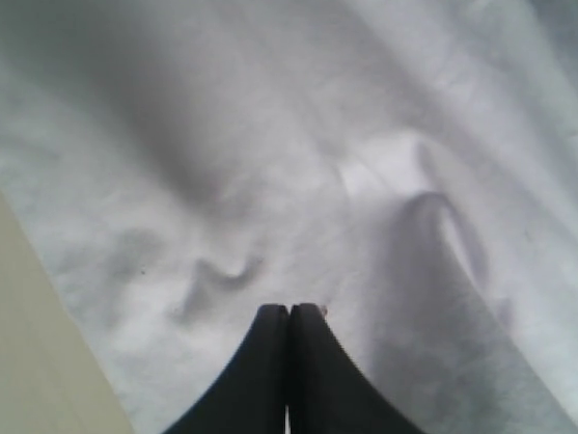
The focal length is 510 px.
**Question:** Depth estimate for point (459, 98), please.
**Answer:** 15.6 centimetres

**Question:** Camera-to-point (14, 227) range?
**Answer:** 17.1 centimetres

**Question:** Any idea how far point (14, 227) is from point (186, 427)?
**Answer:** 12.9 centimetres

**Question:** If I'm looking through this camera, how far away is point (11, 104)?
**Answer:** 16.8 centimetres

**Question:** If you stretched a string from point (11, 104) straight to point (459, 98), how long would it be?
**Answer:** 14.4 centimetres

**Question:** Point (186, 427) and point (558, 385): which one is nearer to the camera?
**Answer:** point (186, 427)

**Question:** How much distance lies between point (438, 361) and point (6, 290), point to point?
**Answer:** 14.3 centimetres

